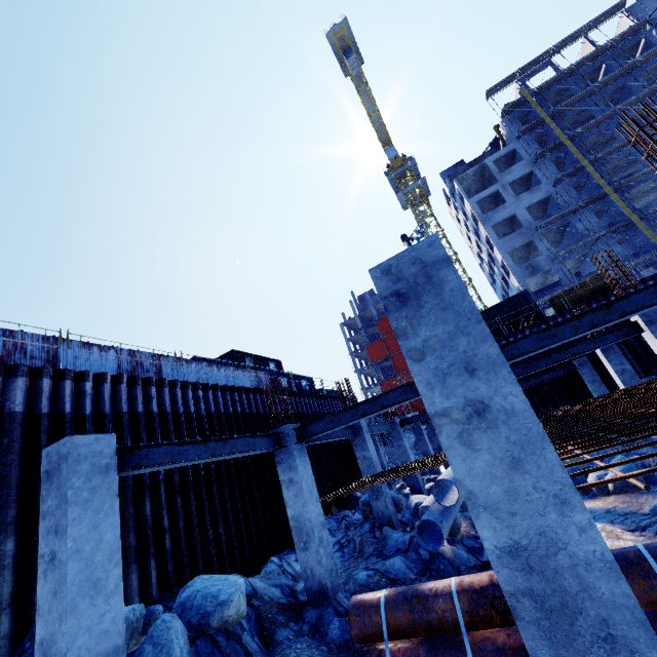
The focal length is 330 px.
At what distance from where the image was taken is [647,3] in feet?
123

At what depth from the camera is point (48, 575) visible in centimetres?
380

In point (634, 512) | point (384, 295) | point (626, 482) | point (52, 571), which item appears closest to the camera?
point (384, 295)

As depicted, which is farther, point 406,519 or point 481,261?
point 481,261

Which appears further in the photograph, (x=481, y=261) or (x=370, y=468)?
(x=481, y=261)

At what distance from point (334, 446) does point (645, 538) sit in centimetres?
1515

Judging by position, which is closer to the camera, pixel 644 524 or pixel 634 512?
pixel 644 524

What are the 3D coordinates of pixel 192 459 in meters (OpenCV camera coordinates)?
(-2.48, 2.39, 6.00)

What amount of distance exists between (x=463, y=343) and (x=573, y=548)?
50.0 inches

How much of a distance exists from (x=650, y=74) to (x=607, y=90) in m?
3.68

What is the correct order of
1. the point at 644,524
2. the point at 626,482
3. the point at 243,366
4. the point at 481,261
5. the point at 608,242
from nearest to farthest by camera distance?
1. the point at 644,524
2. the point at 626,482
3. the point at 243,366
4. the point at 608,242
5. the point at 481,261

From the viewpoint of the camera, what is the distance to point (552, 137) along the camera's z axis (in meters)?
38.9

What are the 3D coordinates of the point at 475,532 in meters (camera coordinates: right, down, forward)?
(4.63, 6.41, 10.33)

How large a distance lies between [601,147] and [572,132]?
7227mm

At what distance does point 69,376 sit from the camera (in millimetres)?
8961

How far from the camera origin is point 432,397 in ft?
7.55

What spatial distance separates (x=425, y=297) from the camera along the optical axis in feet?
8.15

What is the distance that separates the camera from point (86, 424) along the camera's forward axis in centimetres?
881

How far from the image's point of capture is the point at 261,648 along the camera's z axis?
6.06 metres

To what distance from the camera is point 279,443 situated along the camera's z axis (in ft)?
27.5

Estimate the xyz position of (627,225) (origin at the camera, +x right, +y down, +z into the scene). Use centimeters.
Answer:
(3049, -1051, 3347)

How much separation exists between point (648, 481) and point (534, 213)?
133 ft

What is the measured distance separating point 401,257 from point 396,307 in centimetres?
42
